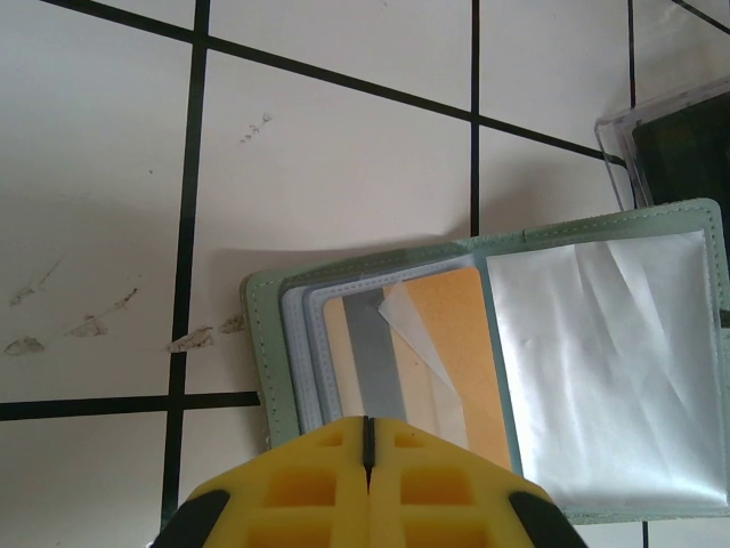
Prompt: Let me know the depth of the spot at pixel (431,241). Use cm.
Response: 15.8 centimeters.

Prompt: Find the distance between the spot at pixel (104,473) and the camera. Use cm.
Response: 10.8 centimeters.

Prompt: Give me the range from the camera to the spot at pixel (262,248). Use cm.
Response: 13.0 centimeters.

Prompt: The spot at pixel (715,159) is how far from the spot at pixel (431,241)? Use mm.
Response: 151 millimeters.

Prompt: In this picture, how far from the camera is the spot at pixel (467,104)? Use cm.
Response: 17.0 centimeters.

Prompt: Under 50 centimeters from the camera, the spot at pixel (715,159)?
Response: Yep.

